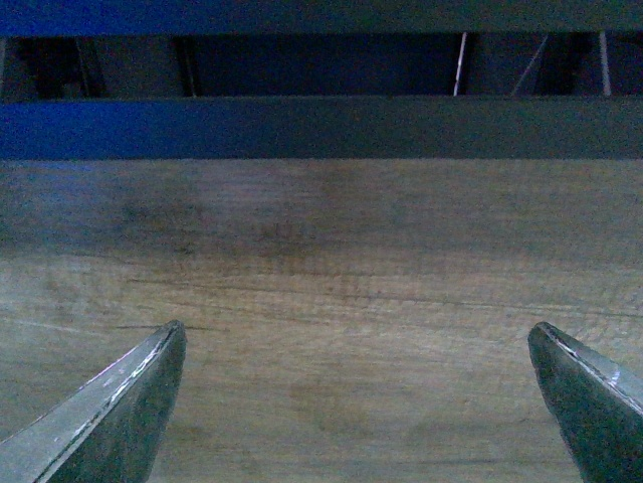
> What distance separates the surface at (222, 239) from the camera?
20.8 cm
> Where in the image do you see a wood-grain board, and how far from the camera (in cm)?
(343, 282), 21.5 cm
